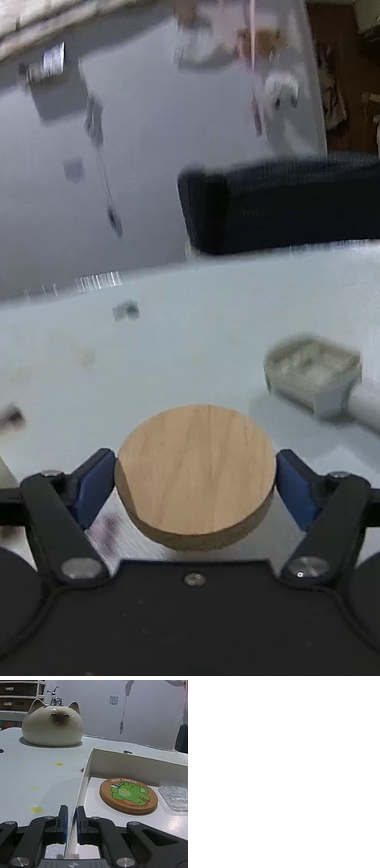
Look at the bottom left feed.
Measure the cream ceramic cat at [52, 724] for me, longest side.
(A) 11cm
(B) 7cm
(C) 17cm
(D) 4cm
(C) 17cm
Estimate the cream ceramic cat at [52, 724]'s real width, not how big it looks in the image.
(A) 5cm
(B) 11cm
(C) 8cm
(B) 11cm
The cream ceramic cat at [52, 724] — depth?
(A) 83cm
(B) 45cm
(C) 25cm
(B) 45cm
